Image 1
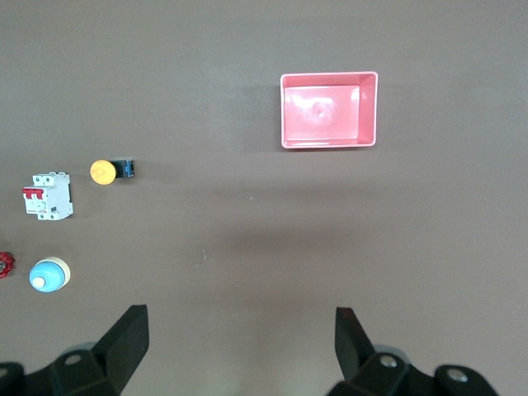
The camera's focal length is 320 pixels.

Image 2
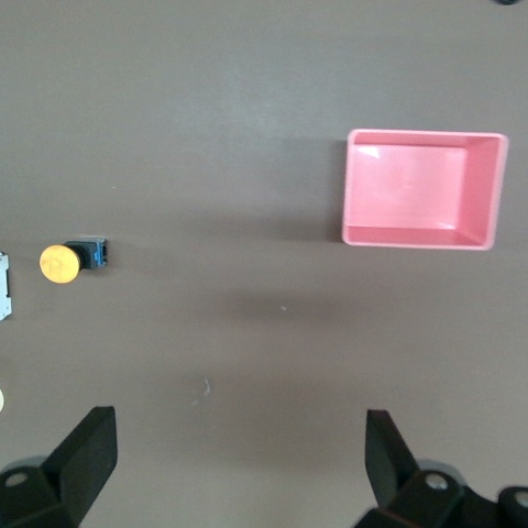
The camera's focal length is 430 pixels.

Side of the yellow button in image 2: left.
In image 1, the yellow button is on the left.
